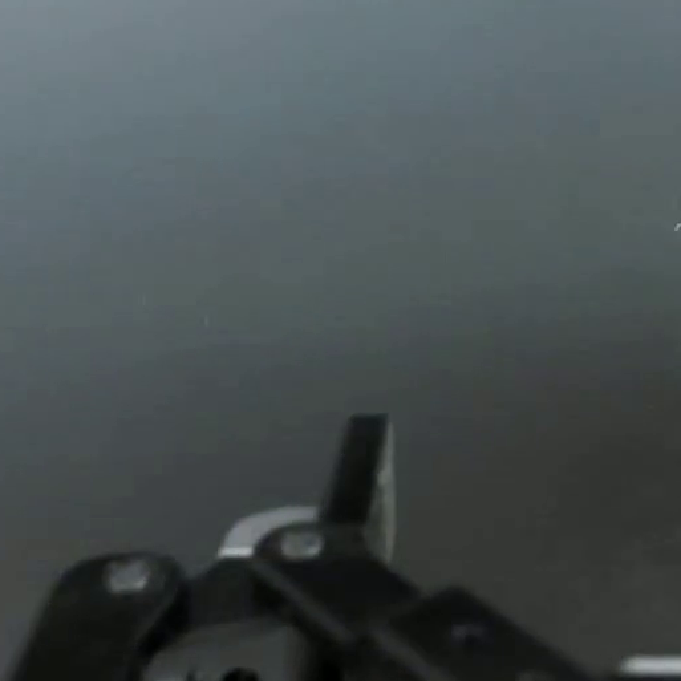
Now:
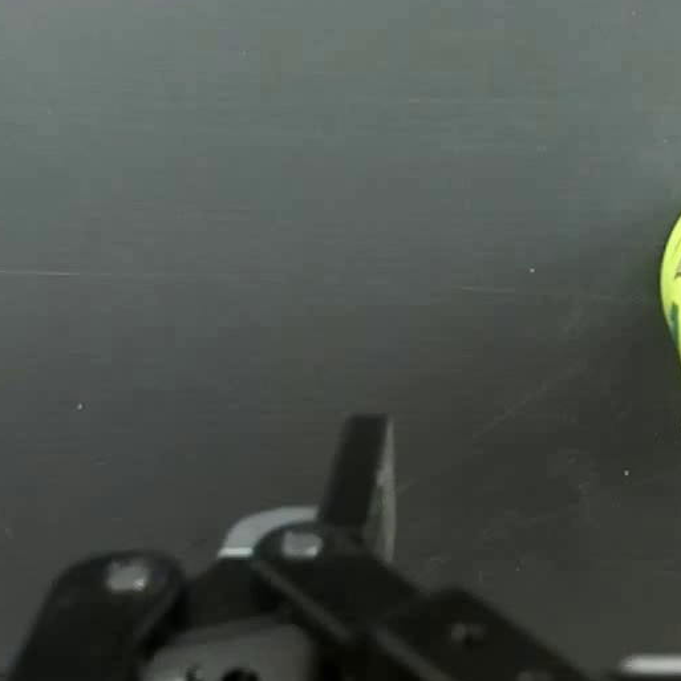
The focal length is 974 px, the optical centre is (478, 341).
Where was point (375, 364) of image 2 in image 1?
[543, 476]
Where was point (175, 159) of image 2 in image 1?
[401, 353]
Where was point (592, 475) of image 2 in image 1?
out of view
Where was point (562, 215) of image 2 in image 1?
[670, 368]
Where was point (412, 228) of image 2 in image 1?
[566, 385]
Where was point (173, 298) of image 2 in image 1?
[400, 443]
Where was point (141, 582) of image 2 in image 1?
on the gripper
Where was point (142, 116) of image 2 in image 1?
[378, 327]
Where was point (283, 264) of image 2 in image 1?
[477, 415]
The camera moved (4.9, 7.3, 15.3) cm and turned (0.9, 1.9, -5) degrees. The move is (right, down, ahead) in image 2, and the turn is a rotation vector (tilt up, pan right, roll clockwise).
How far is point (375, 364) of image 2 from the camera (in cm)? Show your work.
In image 1: (543, 476)
Lens distortion: small
Corrected for the turn = (543, 476) rotated by (-0.9, -1.9, 5) degrees = (498, 495)
Parallax in y = 495 - 364 = 131 px
Pixels from centre = 495 - 341 = 154 px
Depth = (focal length · move down - pixels from centre · move ahead) / parallax = (974 · 7.3 - 154 · 15.3) / 131 = (7110.2 - 2356.2) / 131 = 4754 / 131 = 36.3 cm
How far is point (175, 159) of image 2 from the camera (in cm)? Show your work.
In image 1: (401, 353)
Lens distortion: small
Corrected for the turn = (401, 353) rotated by (-0.9, -1.9, 5) degrees = (367, 360)
Parallax in y = 360 - 159 = 201 px
Pixels from centre = 360 - 341 = 19 px
Depth = (focal length · move down - pixels from centre · move ahead) / parallax = (974 · 7.3 - 19 · 15.3) / 201 = (7110.2 - 290.7) / 201 = 6819.5 / 201 = 33.9 cm
